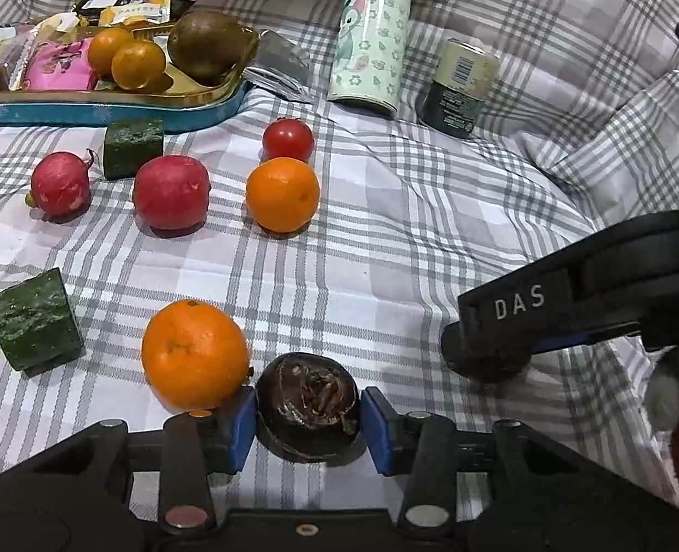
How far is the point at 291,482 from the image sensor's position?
5.65 inches

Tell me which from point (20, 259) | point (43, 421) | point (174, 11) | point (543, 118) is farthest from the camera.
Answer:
point (543, 118)

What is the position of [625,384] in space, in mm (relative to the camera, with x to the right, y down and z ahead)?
(164, 58, 185)

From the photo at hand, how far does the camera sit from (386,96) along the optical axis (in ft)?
1.070

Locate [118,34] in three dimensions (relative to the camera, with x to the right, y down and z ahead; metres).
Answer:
(-0.153, -0.177, 0.224)

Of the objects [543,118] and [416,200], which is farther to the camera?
[543,118]

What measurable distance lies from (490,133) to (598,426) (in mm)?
328

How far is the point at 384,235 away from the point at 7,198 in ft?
0.765

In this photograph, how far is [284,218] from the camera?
212 mm

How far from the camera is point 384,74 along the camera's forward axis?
1.054 ft

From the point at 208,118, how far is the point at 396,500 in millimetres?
254

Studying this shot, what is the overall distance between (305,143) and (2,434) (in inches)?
9.27

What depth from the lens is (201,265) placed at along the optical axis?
0.643 ft

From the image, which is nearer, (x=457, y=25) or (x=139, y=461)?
(x=139, y=461)

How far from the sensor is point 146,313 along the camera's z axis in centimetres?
17.1

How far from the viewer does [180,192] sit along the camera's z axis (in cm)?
18.8

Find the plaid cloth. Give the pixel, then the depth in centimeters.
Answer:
(414, 227), 26.2 centimeters

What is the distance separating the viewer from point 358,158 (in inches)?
11.20

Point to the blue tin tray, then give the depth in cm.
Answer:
[84, 110], 23.3 cm
